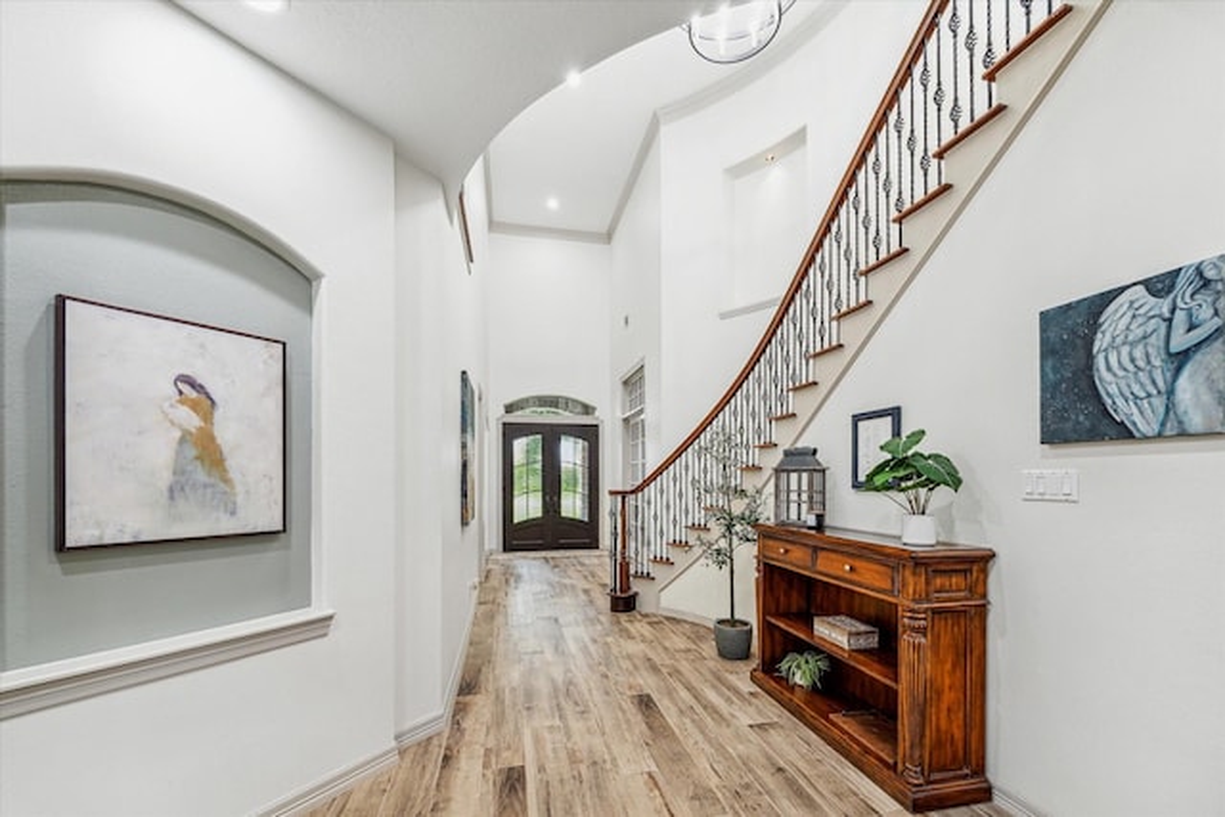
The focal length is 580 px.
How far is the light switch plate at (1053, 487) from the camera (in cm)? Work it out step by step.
Edge pixels: (1022, 485), (1078, 485)
Real span ~ 19.9 cm
Span in pixels = 1078 - 1022 = 56 px
Distance from the camera = focal length * real span / span in pixels = 580 * 19.9 / 56 = 206.1 cm
